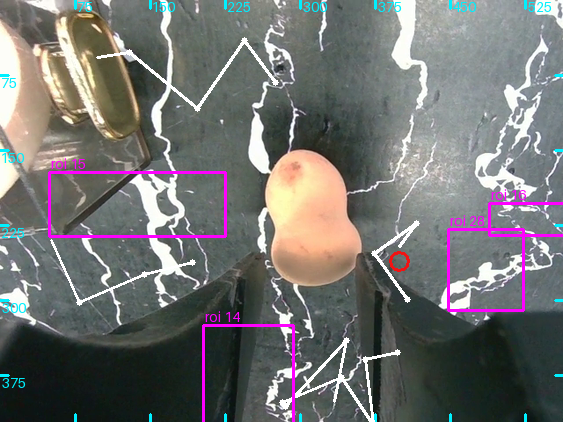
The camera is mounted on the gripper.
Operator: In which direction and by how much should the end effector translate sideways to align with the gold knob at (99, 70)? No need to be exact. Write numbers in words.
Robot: left by six centimetres
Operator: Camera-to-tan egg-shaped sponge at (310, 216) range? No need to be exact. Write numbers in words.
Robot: fifteen centimetres
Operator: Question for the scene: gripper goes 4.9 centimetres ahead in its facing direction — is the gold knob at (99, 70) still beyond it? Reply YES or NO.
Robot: NO
